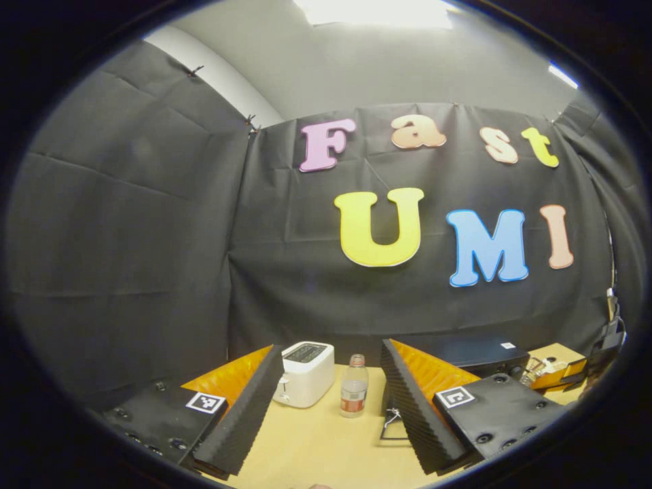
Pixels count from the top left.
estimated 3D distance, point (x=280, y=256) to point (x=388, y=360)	81 centimetres
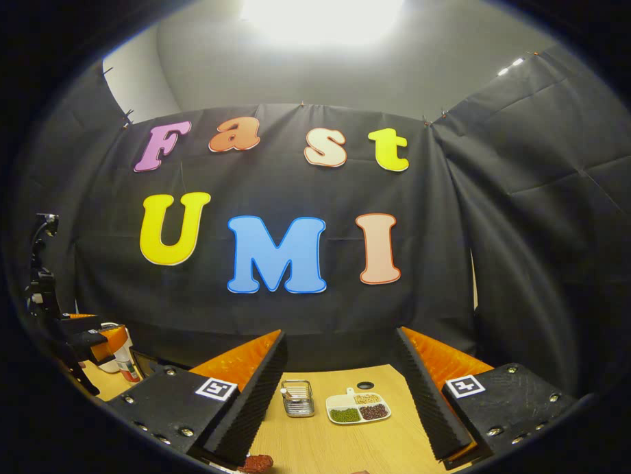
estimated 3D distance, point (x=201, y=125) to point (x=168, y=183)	37 centimetres
